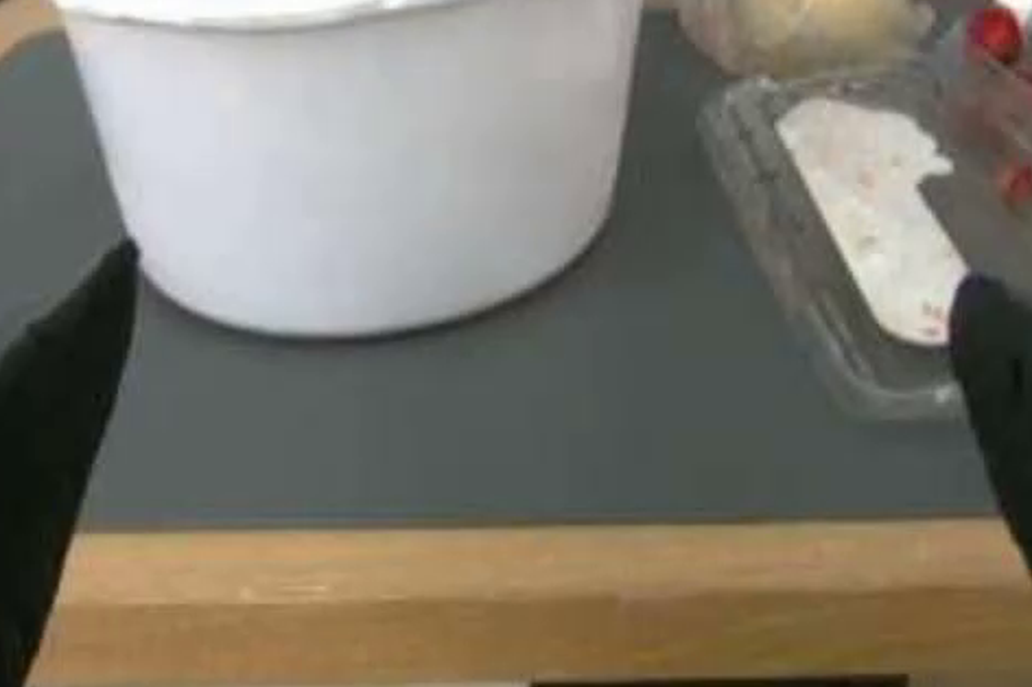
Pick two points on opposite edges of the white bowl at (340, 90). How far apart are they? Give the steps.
Real size ≈ 17.9 cm
Opposite edges: (104, 144), (638, 24)
Size in pixels = sqrt((638 - 104)^2 + (144 - 24)^2) = 547 px
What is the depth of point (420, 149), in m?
0.317
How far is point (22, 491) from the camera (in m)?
0.101
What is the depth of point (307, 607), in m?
0.271
